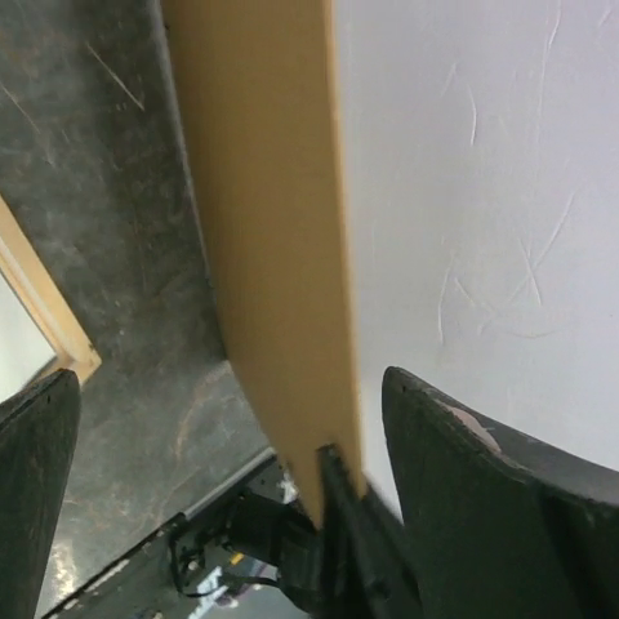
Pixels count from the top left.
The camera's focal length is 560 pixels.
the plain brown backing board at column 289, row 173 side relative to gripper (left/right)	right
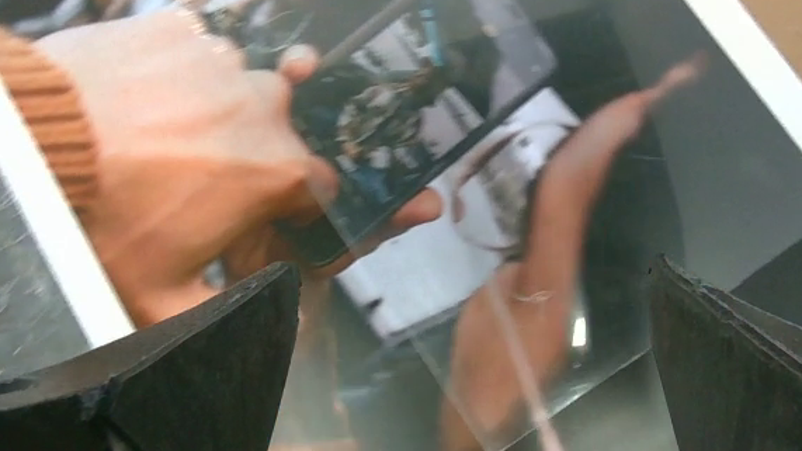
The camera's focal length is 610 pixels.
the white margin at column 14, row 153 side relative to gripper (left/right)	left
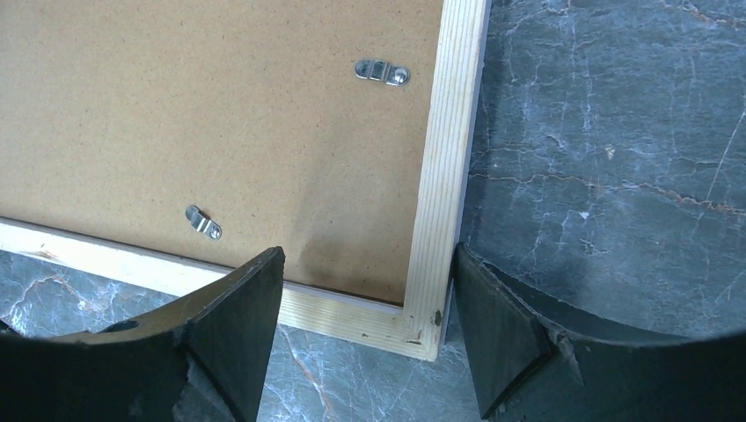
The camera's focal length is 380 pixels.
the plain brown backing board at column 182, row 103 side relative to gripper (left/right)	left
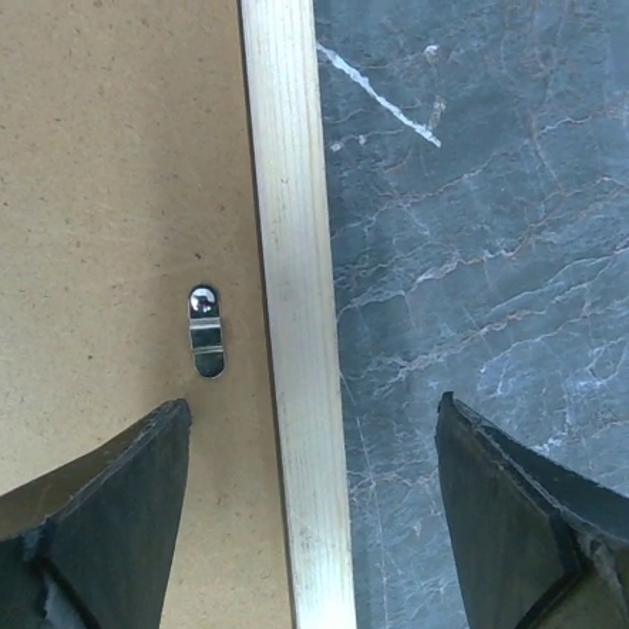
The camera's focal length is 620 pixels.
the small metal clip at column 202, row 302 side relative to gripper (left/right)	left
